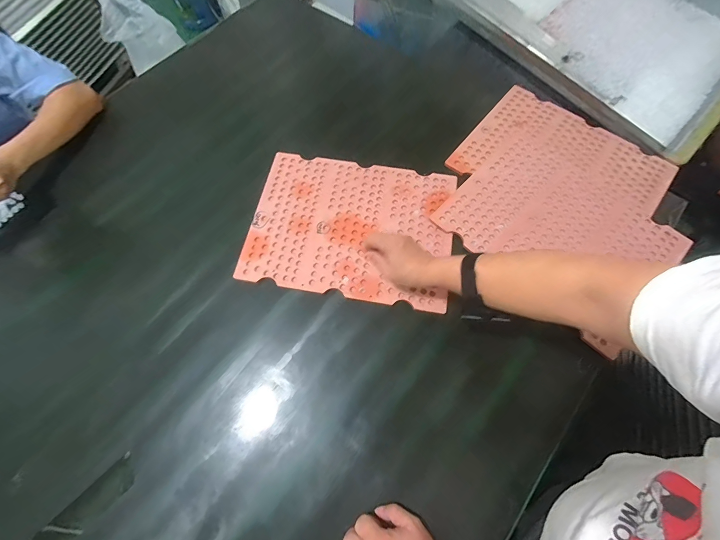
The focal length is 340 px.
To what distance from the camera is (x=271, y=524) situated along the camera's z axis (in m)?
0.45

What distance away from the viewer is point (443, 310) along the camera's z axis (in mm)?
568

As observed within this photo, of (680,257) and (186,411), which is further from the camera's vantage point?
(680,257)

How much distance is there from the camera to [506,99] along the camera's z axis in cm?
74.3

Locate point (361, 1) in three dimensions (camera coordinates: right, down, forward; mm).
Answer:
(5, -768, 960)

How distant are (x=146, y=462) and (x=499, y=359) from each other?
0.55 meters

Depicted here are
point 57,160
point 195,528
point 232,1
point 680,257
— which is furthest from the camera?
point 232,1

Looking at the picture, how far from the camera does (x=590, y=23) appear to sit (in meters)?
0.81

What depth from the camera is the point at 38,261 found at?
24.31 inches

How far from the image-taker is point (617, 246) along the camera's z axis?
0.59 m

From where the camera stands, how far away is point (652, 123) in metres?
0.78

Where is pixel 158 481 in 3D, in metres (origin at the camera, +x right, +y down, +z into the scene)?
(-0.283, 0.297, 0.471)

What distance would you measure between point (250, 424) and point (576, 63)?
1.05 metres

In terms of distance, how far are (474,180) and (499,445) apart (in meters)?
0.47

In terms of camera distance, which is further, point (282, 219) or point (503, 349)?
point (282, 219)

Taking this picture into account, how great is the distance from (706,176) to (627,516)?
1336 millimetres

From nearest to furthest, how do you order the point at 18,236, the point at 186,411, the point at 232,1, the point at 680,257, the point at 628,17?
the point at 186,411, the point at 680,257, the point at 18,236, the point at 628,17, the point at 232,1

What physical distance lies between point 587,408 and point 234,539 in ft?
1.77

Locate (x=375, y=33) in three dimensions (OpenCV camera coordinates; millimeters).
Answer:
(46, -707, 1003)

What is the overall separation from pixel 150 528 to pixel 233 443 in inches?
5.50

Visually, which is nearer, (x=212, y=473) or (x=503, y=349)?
(x=212, y=473)

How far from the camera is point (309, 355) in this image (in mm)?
541

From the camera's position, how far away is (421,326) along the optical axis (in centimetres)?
56.8
